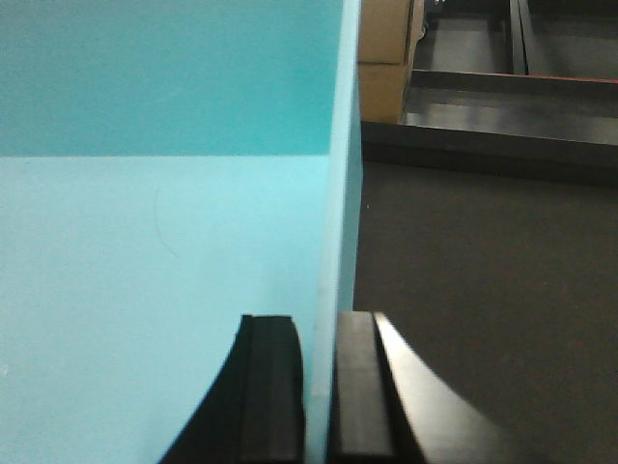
Give the 3D distance separating the cardboard box at pixel (385,49) and the bin at pixel (146,243). Answer in inches. Tell me briefly.
=> About 24.8 inches apart.
Next: the bin at pixel (146,243) or point (366,242), which is closer to the camera? Answer in a sentence.
=> The bin at pixel (146,243) is nearer the lens.
Checking: how far is point (605,213) from point (14,58)? Answer in inches. Answer in a sentence.
=> That's roughly 31.0 inches.
Is the cardboard box at pixel (385,49) more in the foreground than point (30,404)? Reply YES or NO.
=> NO.
Depth comparison between point (14,282) and point (467,324): which is farther? Answer in a sentence.
=> That would be point (467,324).
So which is further, point (273,292) or point (605,213)? Answer in a sentence.
=> That's point (605,213).
